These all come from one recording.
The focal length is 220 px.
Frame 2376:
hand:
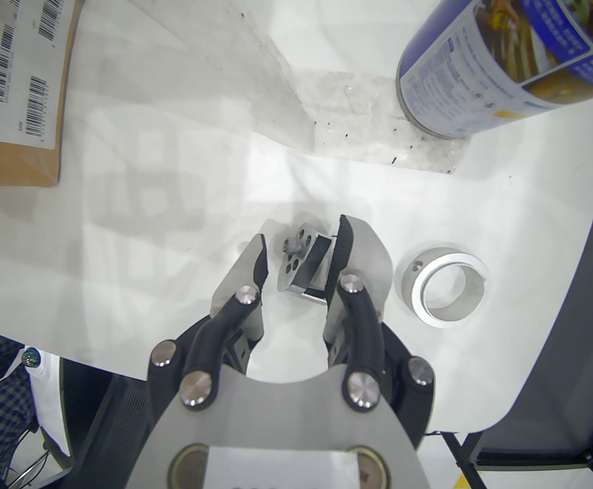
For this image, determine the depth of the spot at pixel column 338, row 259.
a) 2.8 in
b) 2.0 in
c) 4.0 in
c) 4.0 in
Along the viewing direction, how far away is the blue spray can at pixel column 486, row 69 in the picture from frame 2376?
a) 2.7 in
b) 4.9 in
a) 2.7 in
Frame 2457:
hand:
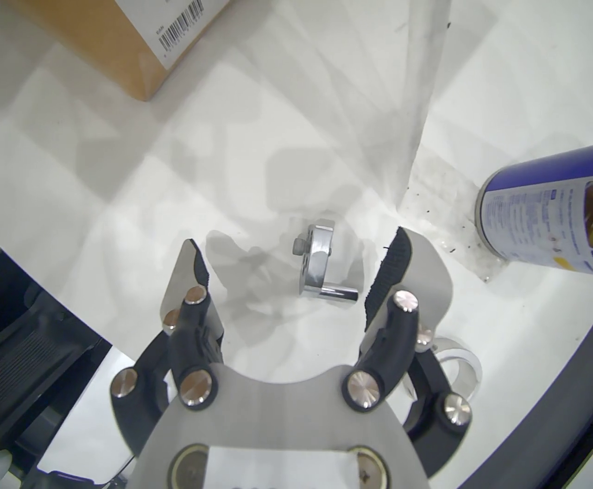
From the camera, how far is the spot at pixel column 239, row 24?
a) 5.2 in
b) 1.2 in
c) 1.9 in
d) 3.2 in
a) 5.2 in
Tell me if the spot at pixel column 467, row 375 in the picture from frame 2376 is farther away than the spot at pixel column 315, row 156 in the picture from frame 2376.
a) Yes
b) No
a) Yes
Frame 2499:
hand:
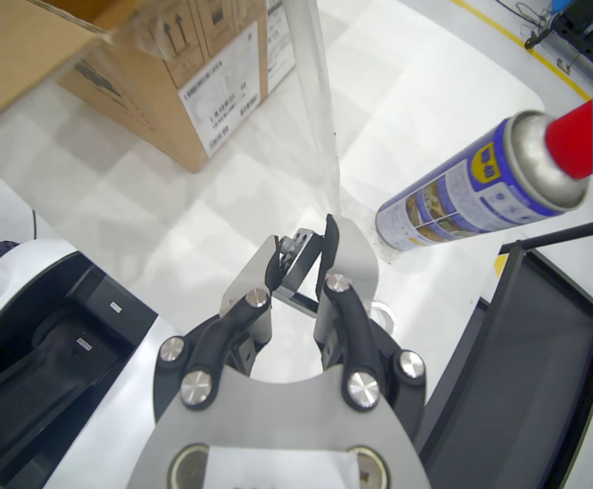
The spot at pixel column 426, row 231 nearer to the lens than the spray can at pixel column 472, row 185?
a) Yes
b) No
b) No
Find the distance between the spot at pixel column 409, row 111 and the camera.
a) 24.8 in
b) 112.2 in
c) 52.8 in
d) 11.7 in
d) 11.7 in
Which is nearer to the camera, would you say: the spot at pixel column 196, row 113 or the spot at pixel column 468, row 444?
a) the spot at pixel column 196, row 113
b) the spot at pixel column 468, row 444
a) the spot at pixel column 196, row 113
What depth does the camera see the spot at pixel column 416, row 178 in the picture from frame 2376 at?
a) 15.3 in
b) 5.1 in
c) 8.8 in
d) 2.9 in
b) 5.1 in
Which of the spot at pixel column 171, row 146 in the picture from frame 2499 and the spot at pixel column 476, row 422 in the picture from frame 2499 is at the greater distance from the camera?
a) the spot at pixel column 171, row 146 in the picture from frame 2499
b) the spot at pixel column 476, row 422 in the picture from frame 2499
b) the spot at pixel column 476, row 422 in the picture from frame 2499
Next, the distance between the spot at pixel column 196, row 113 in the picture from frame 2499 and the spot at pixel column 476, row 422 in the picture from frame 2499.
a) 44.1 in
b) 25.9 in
b) 25.9 in
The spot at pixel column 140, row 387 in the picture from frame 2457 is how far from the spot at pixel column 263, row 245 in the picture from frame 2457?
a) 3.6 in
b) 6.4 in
a) 3.6 in
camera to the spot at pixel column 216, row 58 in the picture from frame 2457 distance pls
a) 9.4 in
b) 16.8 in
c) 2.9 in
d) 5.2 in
d) 5.2 in
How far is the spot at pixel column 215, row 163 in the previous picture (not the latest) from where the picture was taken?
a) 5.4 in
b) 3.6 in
a) 5.4 in
